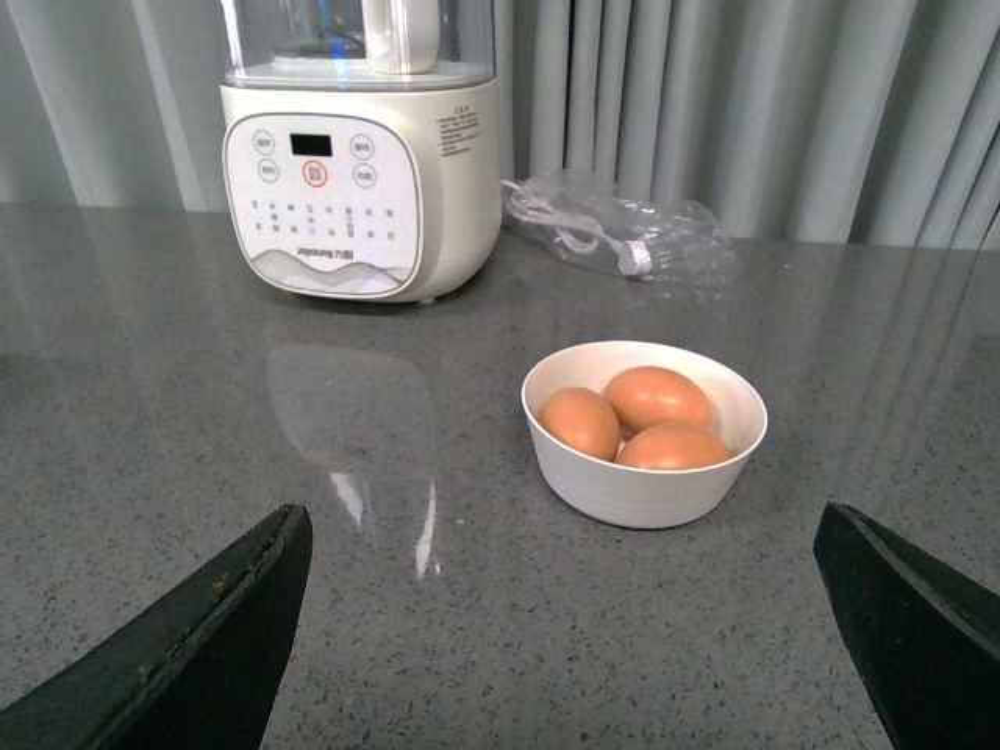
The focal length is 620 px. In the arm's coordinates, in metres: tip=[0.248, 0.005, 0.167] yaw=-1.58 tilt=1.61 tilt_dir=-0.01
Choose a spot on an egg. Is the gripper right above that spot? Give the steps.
Egg: at (578, 417)
Where the gripper would land: below the picture
Error right in the picture ≈ 0.026 m
Error up in the picture ≈ 0.178 m
Picture right, in the arm's axes = (cos(yaw), sin(yaw)) = (cos(-1.58), sin(-1.58)) = (-0.009, -1.000)
Picture up, in the arm's axes = (-sin(yaw), cos(yaw)) = (1.000, -0.009)
Move = error right · picture right + error up · picture up = 0.026 · (-0.009, -1.000) + 0.178 · (1.000, -0.009) = (0.178, -0.028) m
New position = tip + move = (0.248, 0.005) + (0.178, -0.028) = (0.426, -0.023) m
Length of the move = √(0.178² + (-0.028)²) = 0.180 m
Lined up (within 0.02 m)? 0.180 ≥ 0.02, so no
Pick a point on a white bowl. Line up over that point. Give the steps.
White bowl: at (622, 496)
Where the gripper would land: below the picture
Error right in the picture ≈ 0.042 m
Error up in the picture ≈ 0.140 m
Picture right, in the arm's axes = (cos(yaw), sin(yaw)) = (cos(-1.58), sin(-1.58)) = (-0.009, -1.000)
Picture up, in the arm's axes = (-sin(yaw), cos(yaw)) = (1.000, -0.009)
Move = error right · picture right + error up · picture up = 0.042 · (-0.009, -1.000) + 0.140 · (1.000, -0.009) = (0.140, -0.043) m
New position = tip + move = (0.248, 0.005) + (0.140, -0.043) = (0.388, -0.038) m
Length of the move = √(0.140² + (-0.043)²) = 0.146 m
Lined up to begin with (within 0.02 m)? 0.146 ≥ 0.02, so no
